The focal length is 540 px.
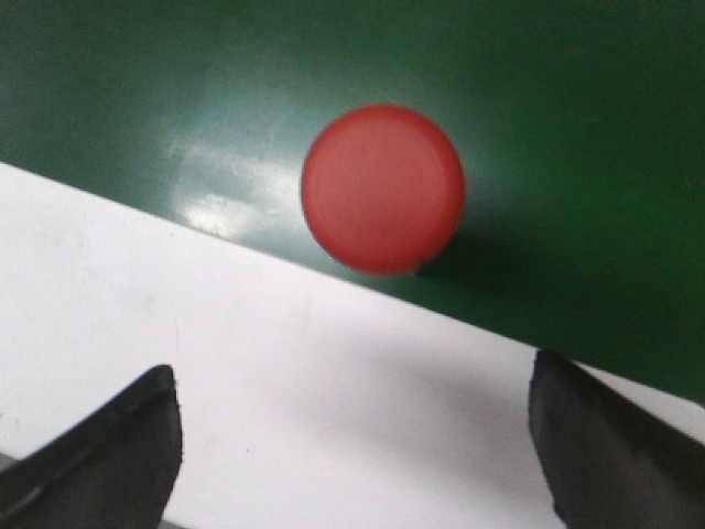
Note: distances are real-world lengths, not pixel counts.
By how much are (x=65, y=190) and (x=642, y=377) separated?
0.277 m

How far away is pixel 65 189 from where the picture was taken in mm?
285

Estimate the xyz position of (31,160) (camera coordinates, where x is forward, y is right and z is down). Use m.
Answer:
(0.216, -0.125, -0.036)

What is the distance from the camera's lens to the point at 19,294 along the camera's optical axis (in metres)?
0.289

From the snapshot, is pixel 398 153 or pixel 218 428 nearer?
pixel 398 153

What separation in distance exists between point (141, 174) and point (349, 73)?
0.088 metres

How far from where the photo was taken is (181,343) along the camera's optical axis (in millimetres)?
278

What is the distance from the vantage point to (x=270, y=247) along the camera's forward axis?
0.667 feet

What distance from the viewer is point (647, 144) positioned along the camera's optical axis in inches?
7.32

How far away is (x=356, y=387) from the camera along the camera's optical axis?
0.867 feet

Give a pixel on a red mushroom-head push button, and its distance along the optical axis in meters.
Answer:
[384,187], 0.087 meters

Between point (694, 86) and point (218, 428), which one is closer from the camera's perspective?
point (694, 86)

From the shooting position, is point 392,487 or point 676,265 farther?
point 392,487

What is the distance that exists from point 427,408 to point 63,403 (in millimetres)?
190

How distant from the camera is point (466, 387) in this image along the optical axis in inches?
10.08

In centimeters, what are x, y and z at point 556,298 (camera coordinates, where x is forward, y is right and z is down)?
(19.0, 7.2, 1.6)

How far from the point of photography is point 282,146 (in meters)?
0.202
